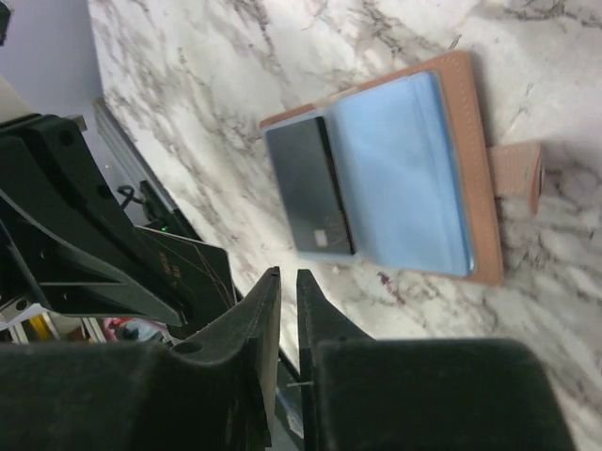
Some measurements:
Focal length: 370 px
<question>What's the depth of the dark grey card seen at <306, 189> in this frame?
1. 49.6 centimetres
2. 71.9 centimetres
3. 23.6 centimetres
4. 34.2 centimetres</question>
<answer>3</answer>
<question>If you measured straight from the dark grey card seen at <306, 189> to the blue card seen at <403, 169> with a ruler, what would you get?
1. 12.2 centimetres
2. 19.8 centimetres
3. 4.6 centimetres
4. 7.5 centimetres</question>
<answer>4</answer>
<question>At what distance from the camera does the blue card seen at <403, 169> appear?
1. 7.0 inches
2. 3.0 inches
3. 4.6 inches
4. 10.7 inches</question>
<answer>1</answer>
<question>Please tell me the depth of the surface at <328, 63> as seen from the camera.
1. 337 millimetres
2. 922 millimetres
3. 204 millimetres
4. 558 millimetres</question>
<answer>3</answer>
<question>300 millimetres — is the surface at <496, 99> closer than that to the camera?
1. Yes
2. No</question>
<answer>1</answer>
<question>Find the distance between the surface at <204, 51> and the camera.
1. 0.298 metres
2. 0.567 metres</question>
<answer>1</answer>
